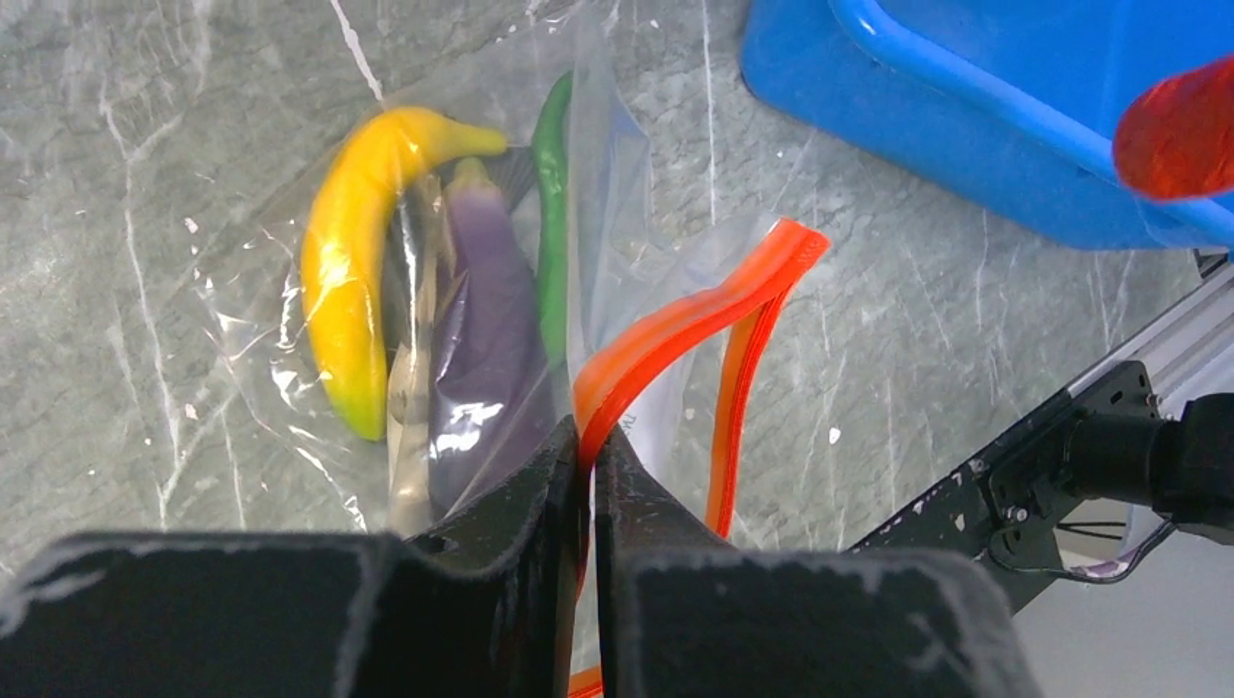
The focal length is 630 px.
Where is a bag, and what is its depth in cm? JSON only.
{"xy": [233, 291], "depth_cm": 28.0}
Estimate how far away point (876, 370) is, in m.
0.417
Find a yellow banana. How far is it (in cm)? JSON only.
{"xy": [349, 277], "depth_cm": 26.2}
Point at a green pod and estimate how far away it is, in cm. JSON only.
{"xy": [550, 218], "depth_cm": 32.5}
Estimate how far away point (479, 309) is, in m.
0.300
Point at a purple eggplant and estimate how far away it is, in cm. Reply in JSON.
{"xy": [488, 342], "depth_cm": 30.0}
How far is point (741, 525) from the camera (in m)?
0.377
